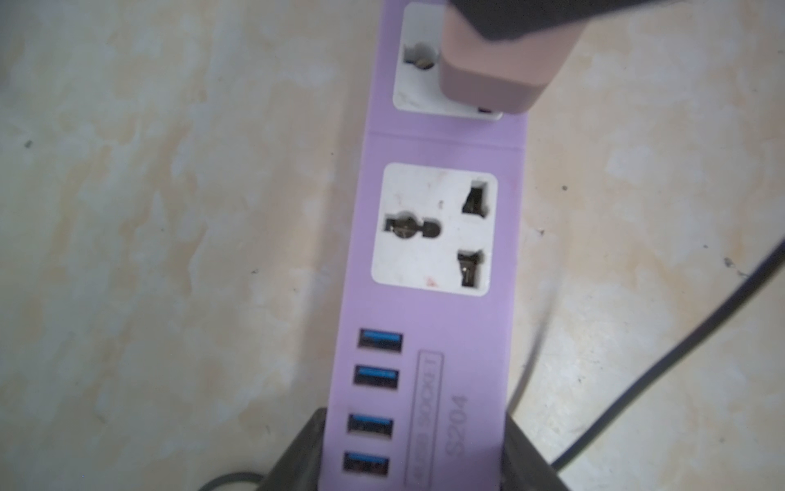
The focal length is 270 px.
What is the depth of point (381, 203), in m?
0.075
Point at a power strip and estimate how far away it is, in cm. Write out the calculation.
Position in the image: (429, 322)
Edge pixels: (349, 242), (516, 258)
Span in the image = sqrt((516 - 349)^2 + (258 - 242)^2) = 168 px
True span ≈ 4.4 cm
Depth = focal length * true span / span in the image = 270 * 4.4 / 168 = 7.1 cm
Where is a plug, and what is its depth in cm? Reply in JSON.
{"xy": [492, 72], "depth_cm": 6.1}
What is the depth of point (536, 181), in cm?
10.5
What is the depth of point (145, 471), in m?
0.094
